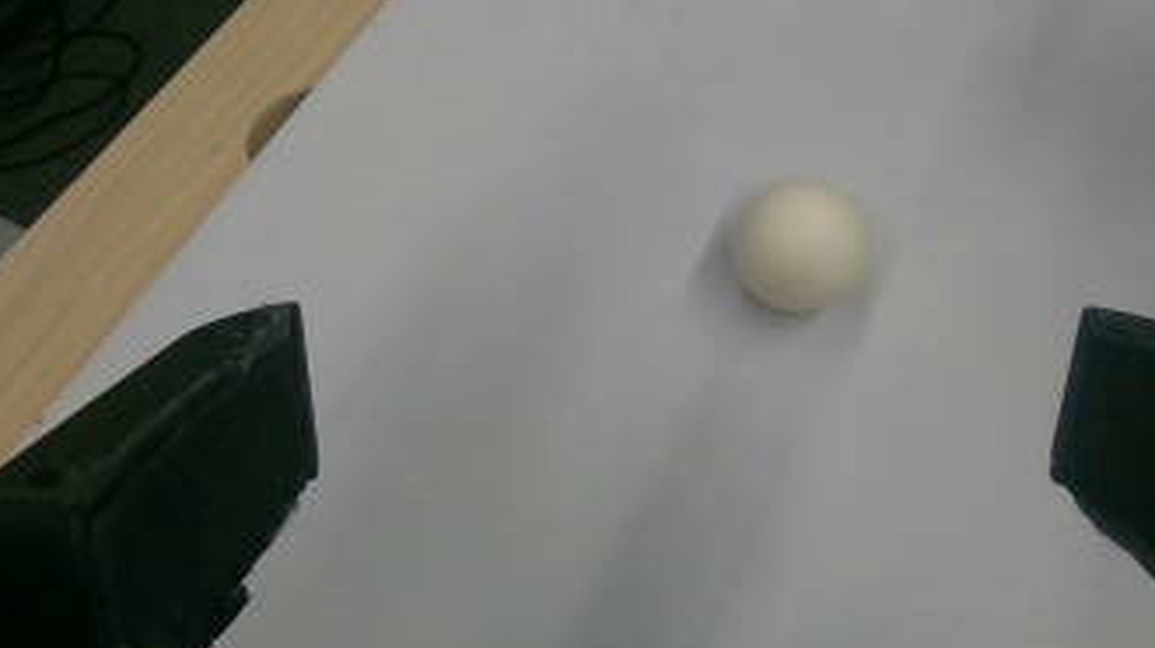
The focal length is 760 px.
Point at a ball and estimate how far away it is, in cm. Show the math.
Position in the image: (796, 243)
Edges: (735, 278), (860, 215)
Size in pixels = √((860 − 735)² + (278 − 215)²) = 140 px
Actual size ≈ 4.1 cm
Depth = focal length × actual size ÷ size in pixels = 760 × 4.1 ÷ 140 = 22.3 cm
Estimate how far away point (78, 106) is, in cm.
134.0
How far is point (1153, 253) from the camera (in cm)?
24.3
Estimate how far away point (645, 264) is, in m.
0.26
